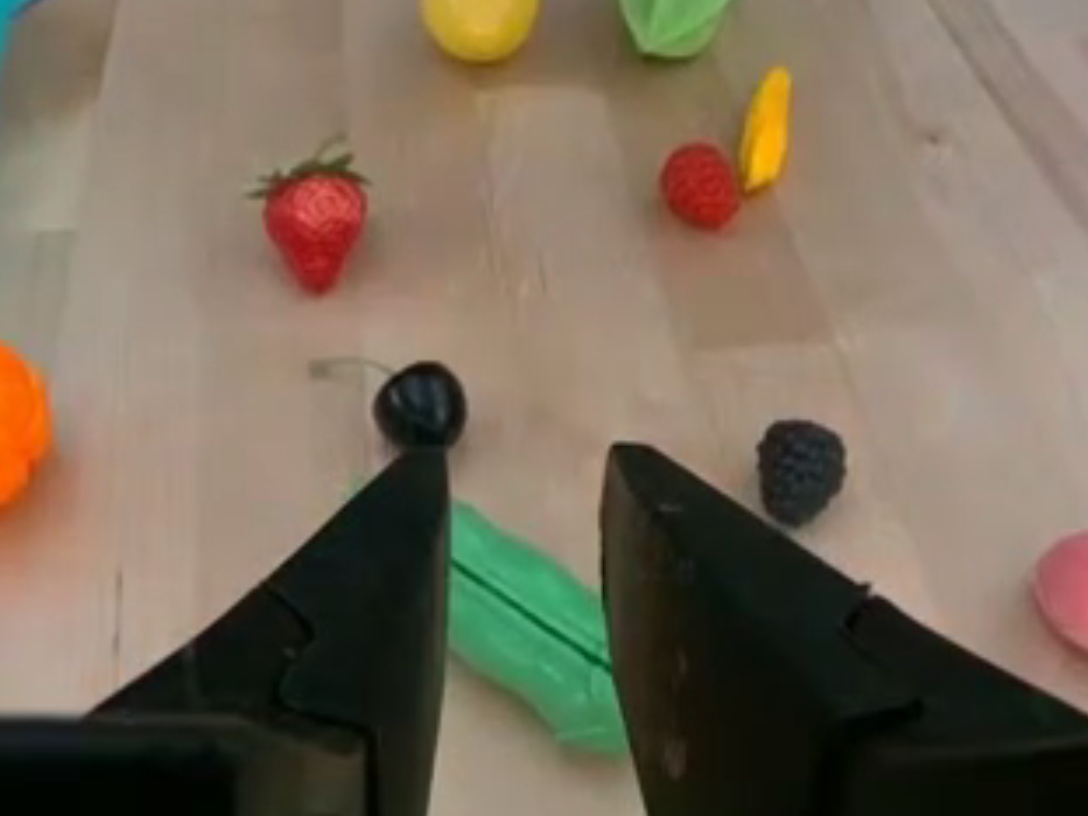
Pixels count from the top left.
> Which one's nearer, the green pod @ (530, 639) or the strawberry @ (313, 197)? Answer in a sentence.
That's the green pod.
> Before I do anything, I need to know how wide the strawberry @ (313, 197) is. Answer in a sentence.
I'd put it at 0.031m.
